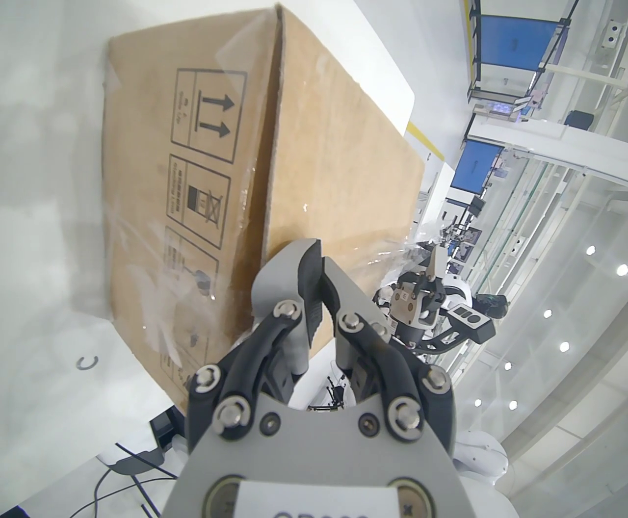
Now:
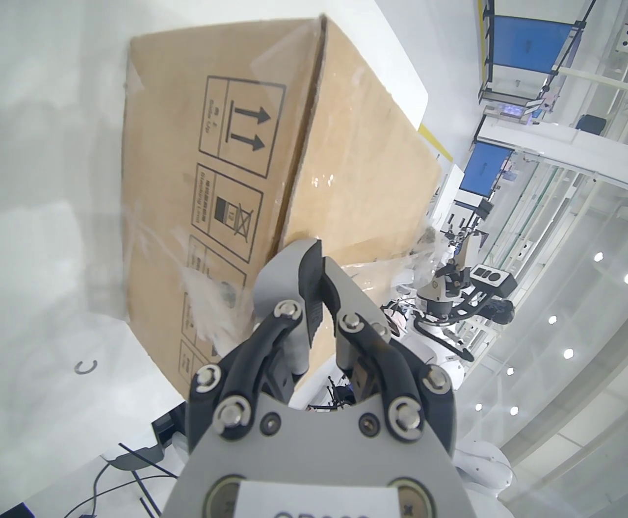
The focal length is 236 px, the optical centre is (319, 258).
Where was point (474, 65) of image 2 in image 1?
[462, 65]
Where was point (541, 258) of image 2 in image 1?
[534, 253]
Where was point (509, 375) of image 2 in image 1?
[507, 369]
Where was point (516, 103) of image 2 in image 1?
[505, 101]
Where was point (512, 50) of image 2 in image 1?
[500, 49]
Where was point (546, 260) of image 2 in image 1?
[539, 255]
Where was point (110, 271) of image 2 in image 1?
[97, 270]
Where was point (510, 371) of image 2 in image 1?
[507, 365]
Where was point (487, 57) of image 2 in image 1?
[475, 56]
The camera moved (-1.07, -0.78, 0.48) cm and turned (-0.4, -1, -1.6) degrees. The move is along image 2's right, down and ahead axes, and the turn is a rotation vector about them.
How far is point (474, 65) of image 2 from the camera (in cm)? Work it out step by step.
In image 1: (462, 65)
Lens distortion: too large to triangulate
Depth ≈ 317.1 cm
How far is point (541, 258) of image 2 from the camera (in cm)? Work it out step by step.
In image 1: (534, 253)
Lens distortion: too large to triangulate
Depth ≈ 502.6 cm
